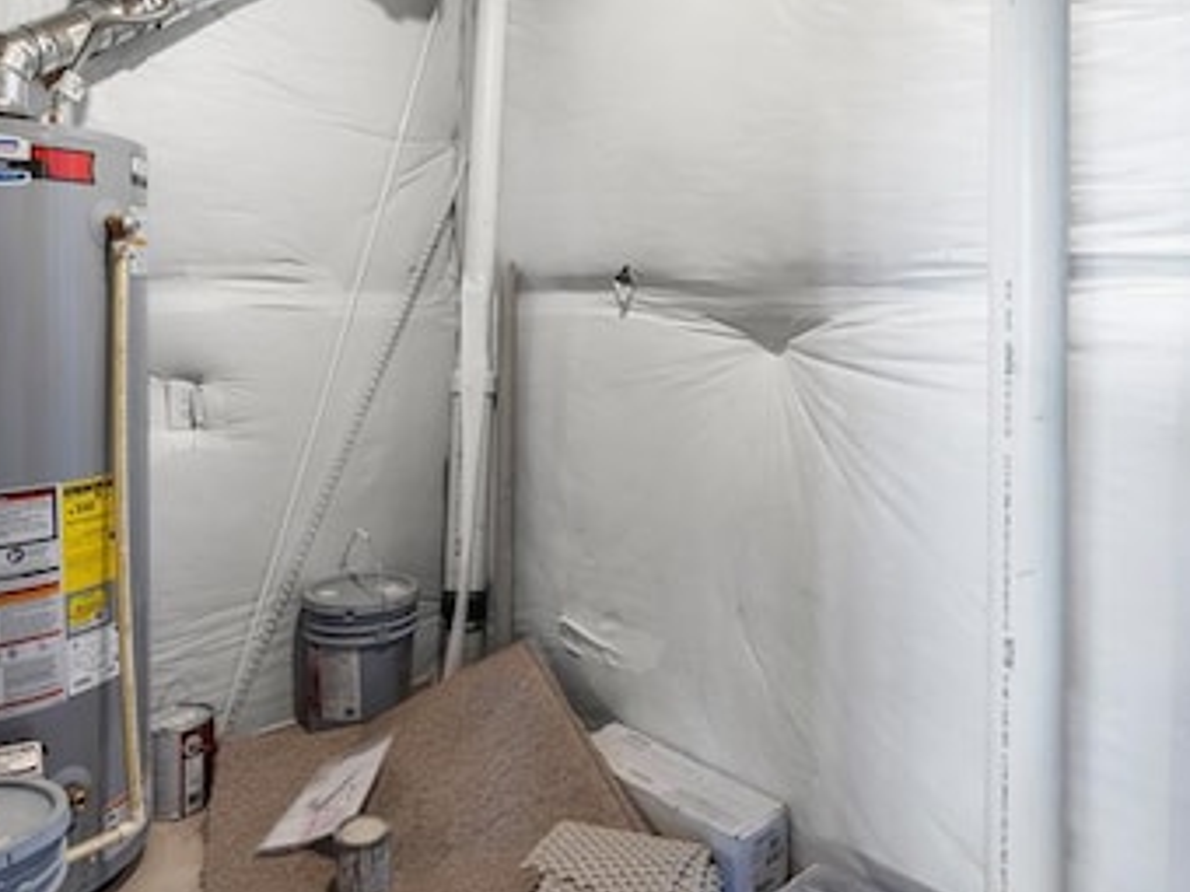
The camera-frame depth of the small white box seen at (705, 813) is 1.8 m.
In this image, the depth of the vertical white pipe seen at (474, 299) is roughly 2.4 m.
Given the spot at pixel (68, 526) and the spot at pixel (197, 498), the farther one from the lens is the spot at pixel (197, 498).
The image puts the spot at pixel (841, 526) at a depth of 1.7 m.
